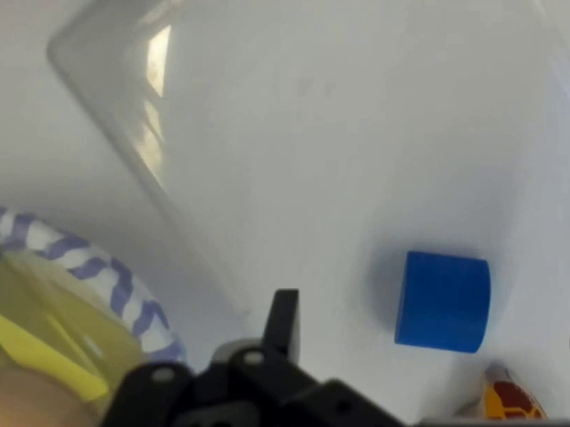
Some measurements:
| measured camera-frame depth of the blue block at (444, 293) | 17.8 cm. |
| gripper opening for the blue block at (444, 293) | 3.0 cm. |
